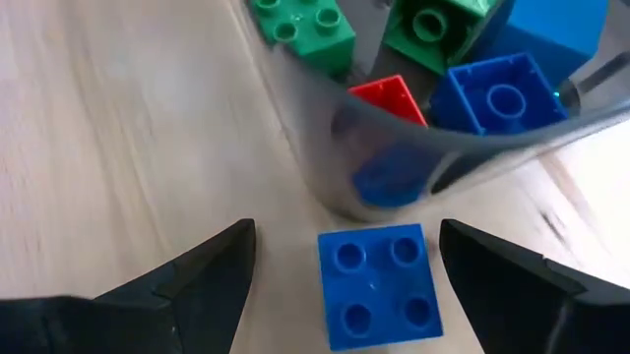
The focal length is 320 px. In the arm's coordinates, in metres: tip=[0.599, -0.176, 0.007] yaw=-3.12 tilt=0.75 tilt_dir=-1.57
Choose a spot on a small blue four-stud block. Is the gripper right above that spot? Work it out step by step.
Small blue four-stud block: at (379, 286)
Spot straight below the gripper: (351, 232)
Gap right in the image ≈ 0.006 m
Gap up in the image ≈ -0.019 m
Image right, in the arm's axes = (cos(yaw), sin(yaw)) = (cos(-3.12), sin(-3.12)) = (-1.000, -0.022)
Image up, in the arm's axes = (-sin(yaw), cos(yaw)) = (0.022, -1.000)
Move = gap right × image right + gap up × image up = 0.006 × (-1.000, -0.022) + (-0.019) × (0.022, -1.000) = (-0.006, 0.019) m
New position = tip + move = (0.599, -0.176) + (-0.006, 0.019) = (0.593, -0.157) m
Distance to move = √((-0.006)² + 0.019²) = 0.01992 m
Lined up (within 0.02 m)? 0.01992 < 0.02, so yes
